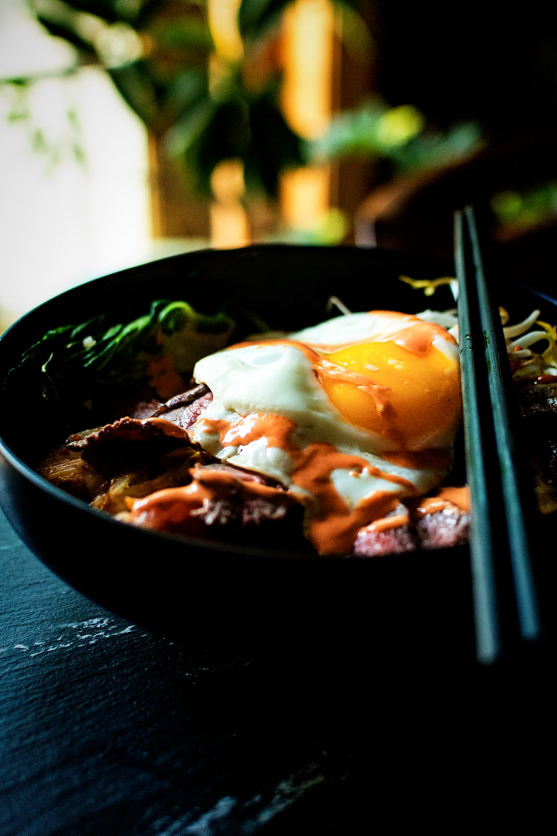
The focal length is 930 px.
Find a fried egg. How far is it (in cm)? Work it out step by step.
Position in the image: (338, 416)
Edges: (193, 426), (459, 409)
Apparent size = sqrt((459 - 193)**2 + (426 - 409)**2) = 267 px
Real size ~ 10.6 cm
Depth = focal length * real size / apparent size = 930 * 10.6 / 267 = 36.9 cm
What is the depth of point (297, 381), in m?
0.374
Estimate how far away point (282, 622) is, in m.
0.272
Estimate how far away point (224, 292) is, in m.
0.485
